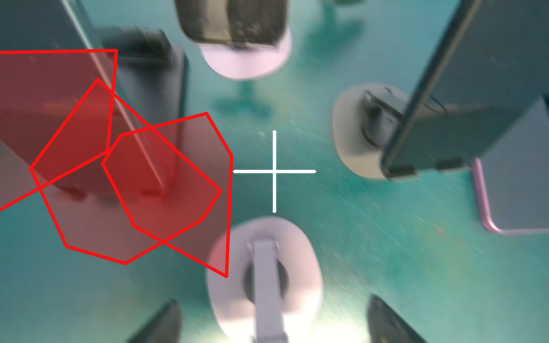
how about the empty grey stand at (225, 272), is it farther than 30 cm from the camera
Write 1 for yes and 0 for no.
0
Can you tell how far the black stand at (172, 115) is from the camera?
17.3 cm.
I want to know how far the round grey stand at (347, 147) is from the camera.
18.2 cm.
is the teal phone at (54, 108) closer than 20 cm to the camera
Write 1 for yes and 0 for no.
1
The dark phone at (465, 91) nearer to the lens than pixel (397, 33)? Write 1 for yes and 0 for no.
1
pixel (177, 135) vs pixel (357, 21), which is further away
Pixel (357, 21).
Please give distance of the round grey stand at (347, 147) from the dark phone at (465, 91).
9.0 cm.
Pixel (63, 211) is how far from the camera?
15.4 cm.
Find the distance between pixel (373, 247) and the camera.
16.3 cm.
